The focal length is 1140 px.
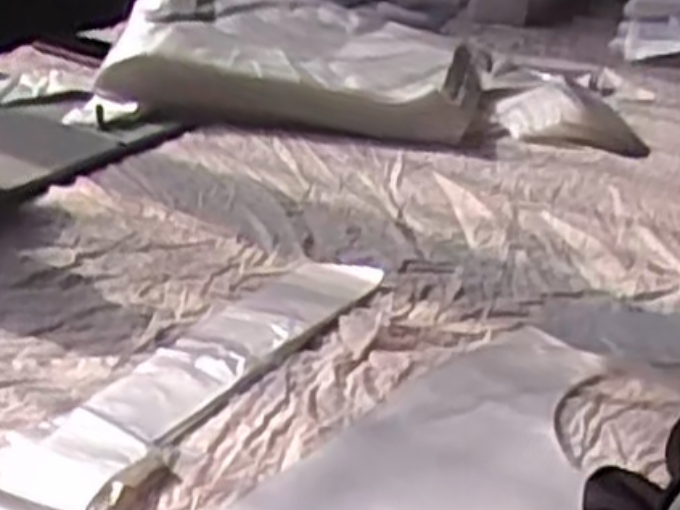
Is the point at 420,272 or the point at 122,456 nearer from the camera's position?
the point at 122,456

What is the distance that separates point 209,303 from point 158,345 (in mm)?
68

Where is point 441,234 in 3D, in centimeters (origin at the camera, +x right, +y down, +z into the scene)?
(7.9, -1.6, 89.9)

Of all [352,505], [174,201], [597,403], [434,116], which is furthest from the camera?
[434,116]

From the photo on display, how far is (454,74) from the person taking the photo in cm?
113.8

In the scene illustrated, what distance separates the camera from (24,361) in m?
0.68

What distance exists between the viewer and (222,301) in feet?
2.50

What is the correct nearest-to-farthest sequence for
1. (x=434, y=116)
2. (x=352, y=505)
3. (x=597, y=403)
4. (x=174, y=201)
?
1. (x=352, y=505)
2. (x=597, y=403)
3. (x=174, y=201)
4. (x=434, y=116)

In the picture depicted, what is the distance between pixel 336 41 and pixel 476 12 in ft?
2.04

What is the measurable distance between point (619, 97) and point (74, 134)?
0.59m

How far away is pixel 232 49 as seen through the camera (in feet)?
3.71

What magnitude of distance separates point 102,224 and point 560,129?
476 millimetres

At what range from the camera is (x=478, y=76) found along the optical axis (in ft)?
3.97

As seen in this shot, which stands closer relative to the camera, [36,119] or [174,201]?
[174,201]

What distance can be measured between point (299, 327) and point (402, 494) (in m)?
0.18

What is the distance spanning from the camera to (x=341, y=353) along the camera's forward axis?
70.2 centimetres

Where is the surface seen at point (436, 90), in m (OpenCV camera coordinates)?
(0.091, -0.155, 1.082)

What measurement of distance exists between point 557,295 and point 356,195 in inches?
8.73

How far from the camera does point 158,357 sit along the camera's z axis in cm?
68.0

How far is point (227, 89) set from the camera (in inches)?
44.41

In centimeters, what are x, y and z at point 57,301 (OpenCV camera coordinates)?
(-19.0, 3.1, 76.1)

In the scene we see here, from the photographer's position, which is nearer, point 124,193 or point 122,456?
point 122,456

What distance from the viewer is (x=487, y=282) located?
803 mm
